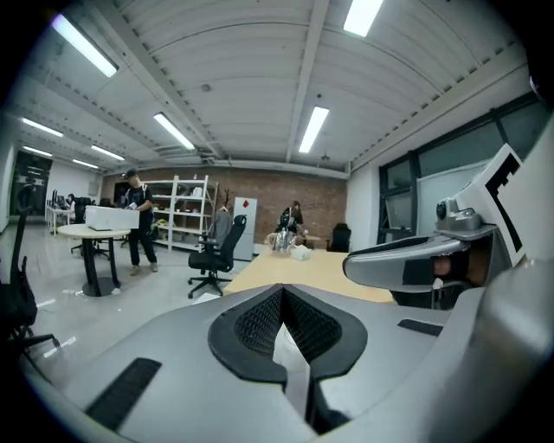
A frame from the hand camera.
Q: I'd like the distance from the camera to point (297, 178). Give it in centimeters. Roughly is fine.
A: 362 cm
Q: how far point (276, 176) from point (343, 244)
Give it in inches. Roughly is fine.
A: 104 in
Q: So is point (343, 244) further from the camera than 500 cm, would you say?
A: no
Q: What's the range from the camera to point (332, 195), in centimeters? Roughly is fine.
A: 367 cm
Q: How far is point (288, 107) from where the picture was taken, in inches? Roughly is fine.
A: 68 in
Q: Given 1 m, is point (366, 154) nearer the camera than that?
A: no
